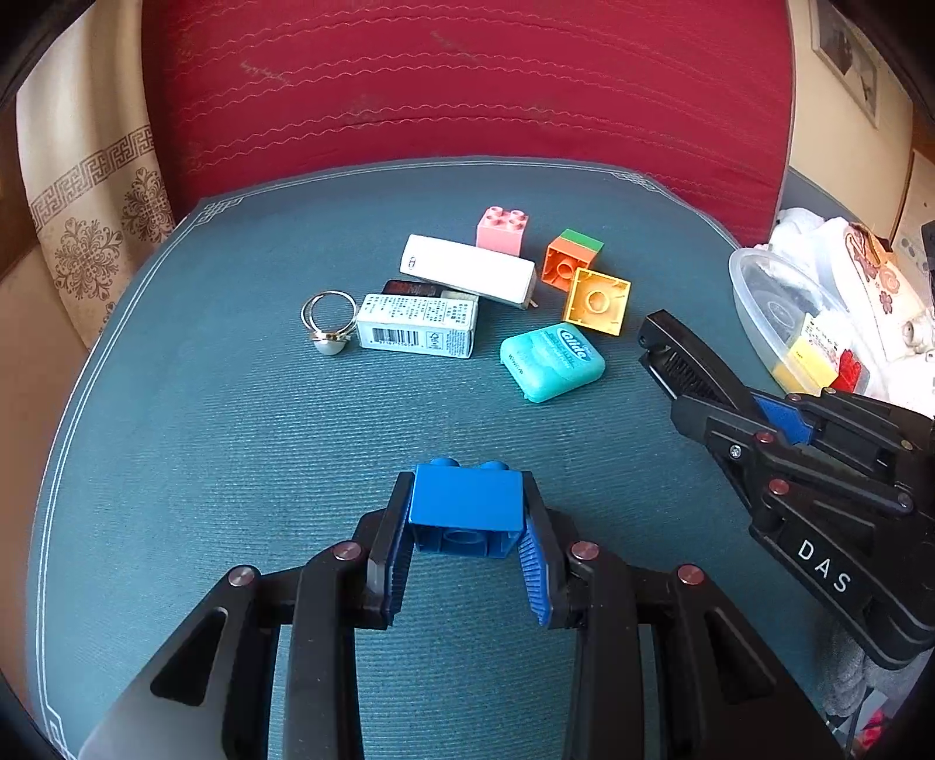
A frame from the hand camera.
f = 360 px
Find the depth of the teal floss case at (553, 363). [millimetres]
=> Approximately 181 millimetres.
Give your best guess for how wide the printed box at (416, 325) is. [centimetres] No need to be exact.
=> Approximately 3 centimetres.
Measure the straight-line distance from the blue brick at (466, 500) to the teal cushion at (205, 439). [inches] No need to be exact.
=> Approximately 6 inches.
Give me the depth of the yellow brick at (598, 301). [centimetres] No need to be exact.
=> Approximately 19 centimetres.
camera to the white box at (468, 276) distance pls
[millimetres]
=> Approximately 196 millimetres.
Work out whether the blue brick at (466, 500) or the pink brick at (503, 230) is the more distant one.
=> The pink brick.
